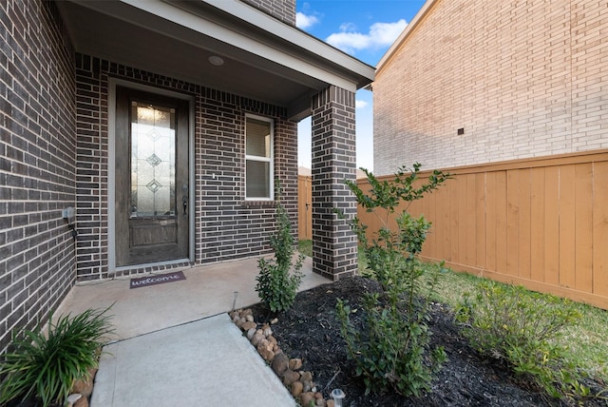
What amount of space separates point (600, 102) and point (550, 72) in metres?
1.02

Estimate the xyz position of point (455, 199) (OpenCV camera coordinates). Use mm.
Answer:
(2298, -65, 3779)

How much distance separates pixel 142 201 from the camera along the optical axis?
3340 millimetres

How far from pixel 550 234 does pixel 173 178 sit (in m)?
4.78

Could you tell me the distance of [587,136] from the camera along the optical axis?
4230mm

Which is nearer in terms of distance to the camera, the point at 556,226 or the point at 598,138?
the point at 556,226

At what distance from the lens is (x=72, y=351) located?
1364 millimetres

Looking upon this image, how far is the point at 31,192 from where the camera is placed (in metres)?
1.68

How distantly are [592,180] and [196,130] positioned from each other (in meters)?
4.73

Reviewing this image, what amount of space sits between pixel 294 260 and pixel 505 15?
22.5 ft

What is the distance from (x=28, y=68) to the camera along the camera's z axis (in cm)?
165

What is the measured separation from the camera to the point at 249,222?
415 centimetres

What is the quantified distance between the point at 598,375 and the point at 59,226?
13.8 ft

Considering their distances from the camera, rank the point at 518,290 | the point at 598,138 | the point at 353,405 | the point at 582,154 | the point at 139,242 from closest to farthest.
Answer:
the point at 353,405 → the point at 518,290 → the point at 582,154 → the point at 139,242 → the point at 598,138

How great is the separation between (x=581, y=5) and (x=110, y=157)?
25.6ft

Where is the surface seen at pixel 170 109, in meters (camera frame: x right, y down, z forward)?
(-1.91, -1.34, 3.57)

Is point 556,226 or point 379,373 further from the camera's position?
point 556,226

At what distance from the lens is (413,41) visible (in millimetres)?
7820

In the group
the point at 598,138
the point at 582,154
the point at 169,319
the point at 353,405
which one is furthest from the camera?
the point at 598,138

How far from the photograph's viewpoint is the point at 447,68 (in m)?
6.71

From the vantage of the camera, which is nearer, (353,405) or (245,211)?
(353,405)

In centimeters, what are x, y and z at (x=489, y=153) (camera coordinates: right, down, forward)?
(428, -115, 574)

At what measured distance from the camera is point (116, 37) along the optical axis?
2.65m
